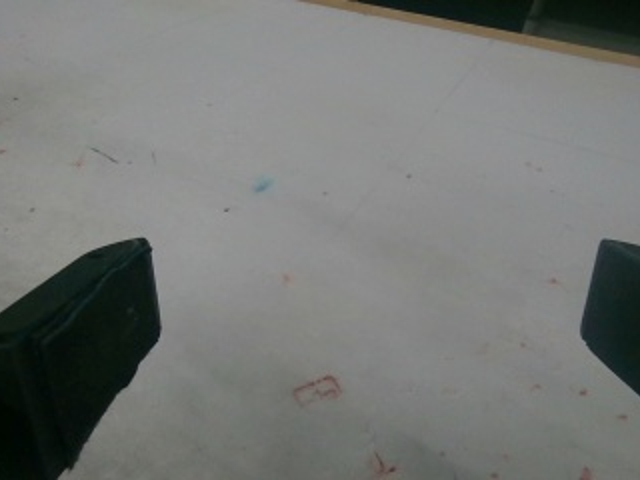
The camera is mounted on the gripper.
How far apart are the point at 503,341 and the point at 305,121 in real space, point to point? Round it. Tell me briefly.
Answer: About 17 centimeters, straight-line.
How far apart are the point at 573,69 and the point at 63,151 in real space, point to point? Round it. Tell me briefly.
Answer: About 35 centimeters, straight-line.
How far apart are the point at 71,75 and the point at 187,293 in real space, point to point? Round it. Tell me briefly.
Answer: About 22 centimeters, straight-line.
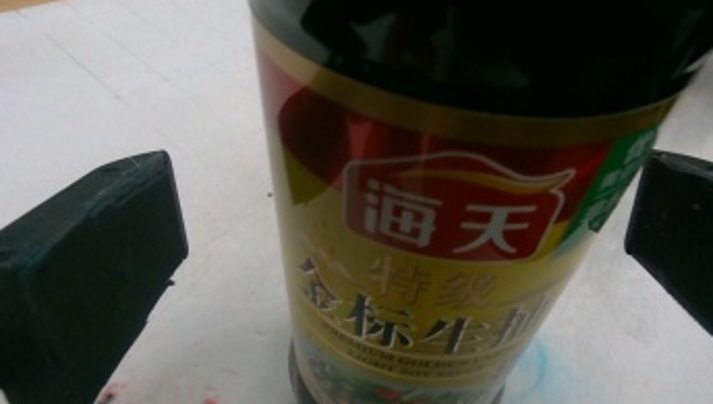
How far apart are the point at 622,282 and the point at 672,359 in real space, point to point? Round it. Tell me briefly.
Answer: About 4 centimeters, straight-line.
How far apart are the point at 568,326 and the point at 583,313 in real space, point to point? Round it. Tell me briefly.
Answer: About 1 centimeter, straight-line.
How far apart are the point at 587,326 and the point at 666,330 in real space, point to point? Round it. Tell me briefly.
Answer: About 4 centimeters, straight-line.
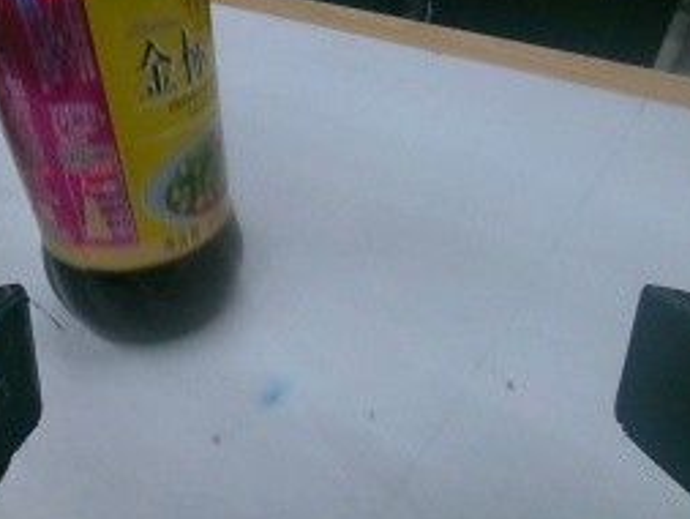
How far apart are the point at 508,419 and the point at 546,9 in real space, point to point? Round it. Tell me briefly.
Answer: About 168 centimeters, straight-line.
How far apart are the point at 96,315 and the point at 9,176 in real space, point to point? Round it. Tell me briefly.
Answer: About 13 centimeters, straight-line.
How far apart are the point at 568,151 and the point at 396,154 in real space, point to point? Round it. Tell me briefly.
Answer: About 8 centimeters, straight-line.
